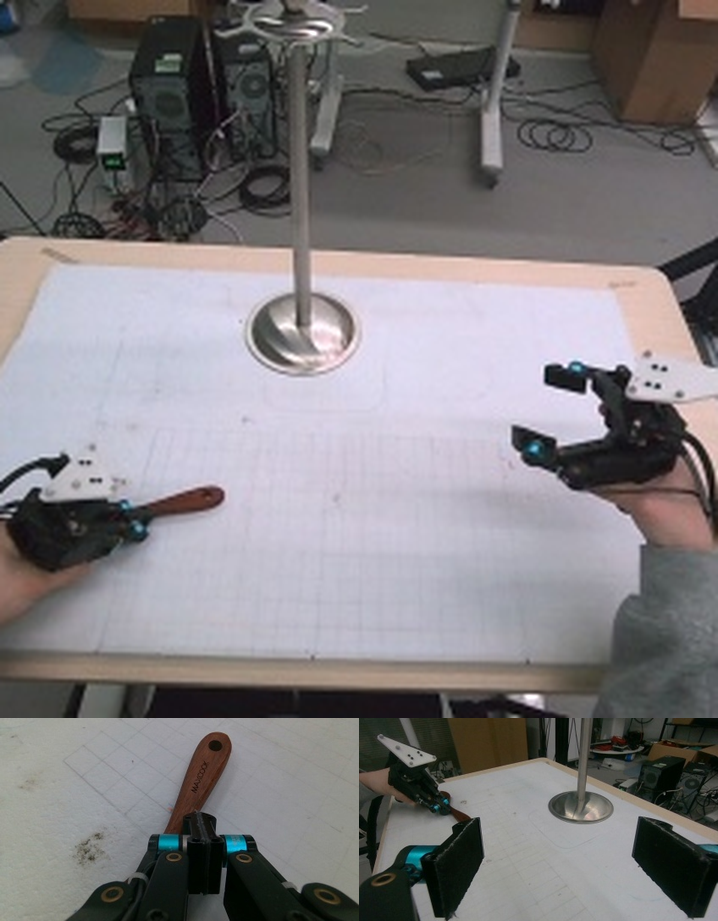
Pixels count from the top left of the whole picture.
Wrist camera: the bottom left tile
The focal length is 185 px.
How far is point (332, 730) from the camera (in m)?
0.149
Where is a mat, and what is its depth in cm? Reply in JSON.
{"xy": [90, 845], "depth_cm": 11.4}
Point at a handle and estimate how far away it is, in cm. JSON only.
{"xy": [199, 781], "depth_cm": 10.2}
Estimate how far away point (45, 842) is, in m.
0.115
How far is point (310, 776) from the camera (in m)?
0.132
